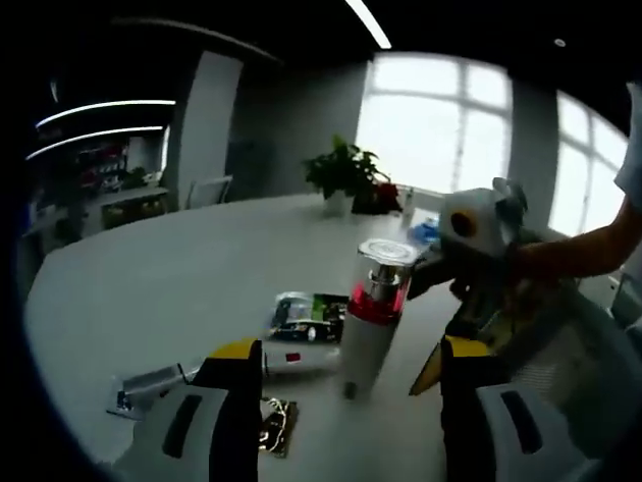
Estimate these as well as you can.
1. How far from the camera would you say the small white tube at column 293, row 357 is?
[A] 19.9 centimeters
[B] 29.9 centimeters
A
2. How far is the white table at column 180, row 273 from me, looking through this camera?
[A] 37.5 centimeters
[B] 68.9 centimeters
A
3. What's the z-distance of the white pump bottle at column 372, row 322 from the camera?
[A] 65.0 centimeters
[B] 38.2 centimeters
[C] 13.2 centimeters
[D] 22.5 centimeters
C
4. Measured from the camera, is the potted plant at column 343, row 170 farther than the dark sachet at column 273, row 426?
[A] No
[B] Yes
B
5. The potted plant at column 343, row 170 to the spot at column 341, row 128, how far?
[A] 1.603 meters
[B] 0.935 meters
A
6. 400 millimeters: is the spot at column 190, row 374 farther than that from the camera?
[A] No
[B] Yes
A
